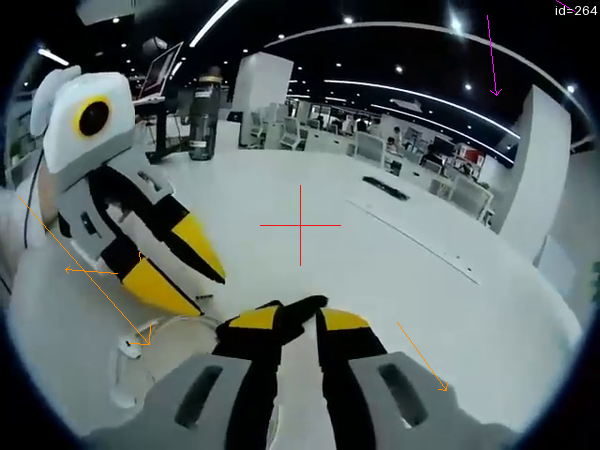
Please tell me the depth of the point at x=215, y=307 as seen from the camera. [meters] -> Roughly 0.130 m from the viewpoint.
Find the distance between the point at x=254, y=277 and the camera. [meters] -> The depth is 0.167 m.
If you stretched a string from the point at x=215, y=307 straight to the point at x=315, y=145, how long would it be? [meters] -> I'd say 2.933 m.
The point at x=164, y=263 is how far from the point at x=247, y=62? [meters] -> ~5.124 m
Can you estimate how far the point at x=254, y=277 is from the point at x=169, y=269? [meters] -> About 0.080 m.
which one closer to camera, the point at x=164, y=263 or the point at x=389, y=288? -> It's the point at x=164, y=263.
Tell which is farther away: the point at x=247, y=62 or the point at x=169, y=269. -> The point at x=247, y=62 is the farther one.
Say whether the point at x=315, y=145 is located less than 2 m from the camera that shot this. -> no
